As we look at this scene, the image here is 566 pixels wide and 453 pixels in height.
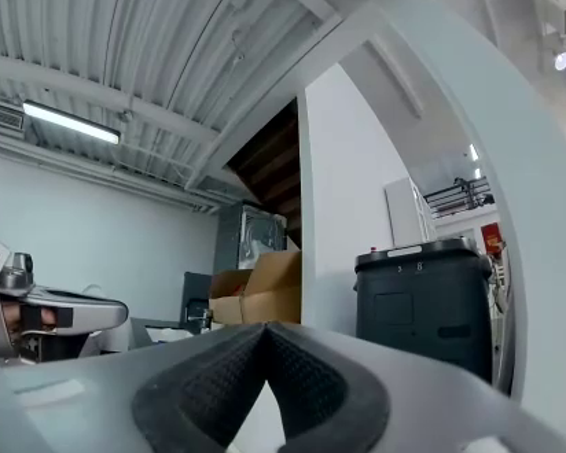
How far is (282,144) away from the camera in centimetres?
217.5

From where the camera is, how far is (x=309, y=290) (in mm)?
1015

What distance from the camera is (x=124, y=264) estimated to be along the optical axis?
2.61 meters

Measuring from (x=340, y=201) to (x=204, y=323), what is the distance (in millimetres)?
1199

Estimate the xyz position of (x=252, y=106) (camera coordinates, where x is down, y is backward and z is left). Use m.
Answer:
(-1.059, -1.646, 0.260)

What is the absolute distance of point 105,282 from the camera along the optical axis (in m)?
2.37

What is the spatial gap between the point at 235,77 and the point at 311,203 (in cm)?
141.1

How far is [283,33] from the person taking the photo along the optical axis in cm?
123.3

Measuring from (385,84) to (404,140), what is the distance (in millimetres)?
1816

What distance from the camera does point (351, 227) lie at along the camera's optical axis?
1342 millimetres

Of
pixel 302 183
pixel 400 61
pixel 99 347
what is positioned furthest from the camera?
pixel 400 61

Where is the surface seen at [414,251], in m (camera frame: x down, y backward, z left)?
(0.097, -0.711, -0.489)

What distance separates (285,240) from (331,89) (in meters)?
1.64

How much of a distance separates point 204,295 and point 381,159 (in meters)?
3.17

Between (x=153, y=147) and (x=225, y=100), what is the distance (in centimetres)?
134.1

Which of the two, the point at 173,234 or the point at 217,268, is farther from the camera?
the point at 173,234

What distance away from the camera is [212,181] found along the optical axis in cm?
301.0

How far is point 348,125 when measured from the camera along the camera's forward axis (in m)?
1.83

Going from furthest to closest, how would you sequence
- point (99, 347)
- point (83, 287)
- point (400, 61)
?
point (400, 61), point (83, 287), point (99, 347)

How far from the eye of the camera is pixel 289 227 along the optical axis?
294.6 cm

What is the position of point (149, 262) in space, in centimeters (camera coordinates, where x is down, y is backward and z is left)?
(59.3, -286.5, 209.6)

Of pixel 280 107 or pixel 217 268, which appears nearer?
pixel 280 107

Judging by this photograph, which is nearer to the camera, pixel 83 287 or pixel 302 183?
pixel 302 183
